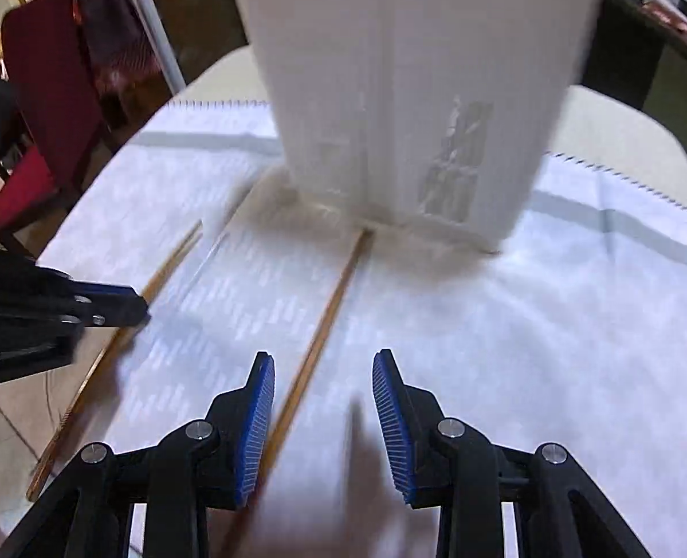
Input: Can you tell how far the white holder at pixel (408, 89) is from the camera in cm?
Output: Its depth is about 12.5 cm.
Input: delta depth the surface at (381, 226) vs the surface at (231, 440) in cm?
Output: Roughly 13.5 cm farther from the camera.
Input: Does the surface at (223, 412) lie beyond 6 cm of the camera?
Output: yep
